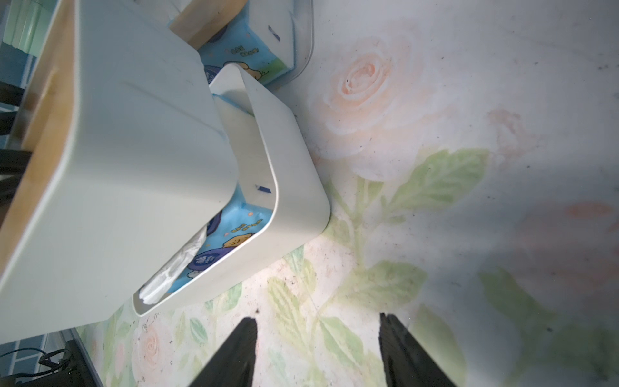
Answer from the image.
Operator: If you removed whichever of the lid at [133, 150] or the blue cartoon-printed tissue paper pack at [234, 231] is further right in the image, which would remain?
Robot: The lid.
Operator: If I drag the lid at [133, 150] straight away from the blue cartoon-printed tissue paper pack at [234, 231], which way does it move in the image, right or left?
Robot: Left.
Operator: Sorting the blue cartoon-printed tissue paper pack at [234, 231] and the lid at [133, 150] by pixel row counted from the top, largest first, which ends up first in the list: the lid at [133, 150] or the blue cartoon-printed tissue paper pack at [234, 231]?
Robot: The blue cartoon-printed tissue paper pack.
